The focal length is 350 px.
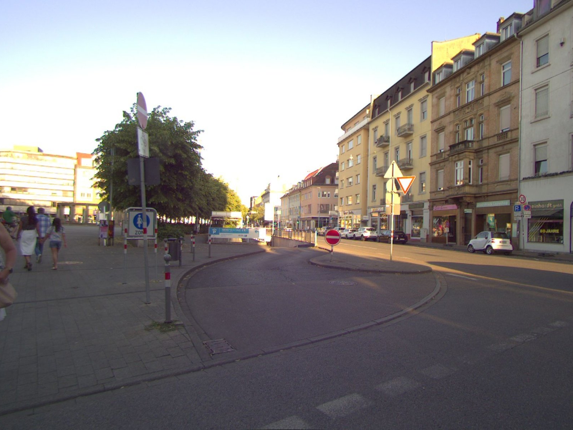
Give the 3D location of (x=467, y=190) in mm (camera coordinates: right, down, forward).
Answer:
(15922, -2085, 31179)

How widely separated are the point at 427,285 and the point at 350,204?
51.2m

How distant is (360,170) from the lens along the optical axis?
185 ft

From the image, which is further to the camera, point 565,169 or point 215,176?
point 215,176

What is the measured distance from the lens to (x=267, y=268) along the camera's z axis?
11475 mm

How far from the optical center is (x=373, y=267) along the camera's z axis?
11947 millimetres

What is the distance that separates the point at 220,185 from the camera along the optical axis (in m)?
50.7

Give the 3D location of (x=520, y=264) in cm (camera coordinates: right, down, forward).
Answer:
(944, 191, 1425)

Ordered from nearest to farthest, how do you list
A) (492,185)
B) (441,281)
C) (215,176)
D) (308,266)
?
(441,281), (308,266), (492,185), (215,176)

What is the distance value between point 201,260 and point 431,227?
1201 inches

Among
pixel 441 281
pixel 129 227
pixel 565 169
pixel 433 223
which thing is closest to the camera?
pixel 129 227

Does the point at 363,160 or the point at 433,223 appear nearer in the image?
the point at 433,223

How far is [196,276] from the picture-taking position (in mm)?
9738

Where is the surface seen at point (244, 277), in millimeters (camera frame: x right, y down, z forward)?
(-1174, 1653, 9705)

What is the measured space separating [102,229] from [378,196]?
39.3 meters

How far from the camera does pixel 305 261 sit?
13699mm

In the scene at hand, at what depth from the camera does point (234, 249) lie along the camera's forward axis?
17.8 meters

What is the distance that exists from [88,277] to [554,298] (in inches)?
425

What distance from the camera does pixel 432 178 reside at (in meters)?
37.4

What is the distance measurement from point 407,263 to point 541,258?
10.5m

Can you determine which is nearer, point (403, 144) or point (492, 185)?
point (492, 185)

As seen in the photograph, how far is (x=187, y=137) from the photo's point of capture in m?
18.6

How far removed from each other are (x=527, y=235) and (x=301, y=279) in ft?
78.5
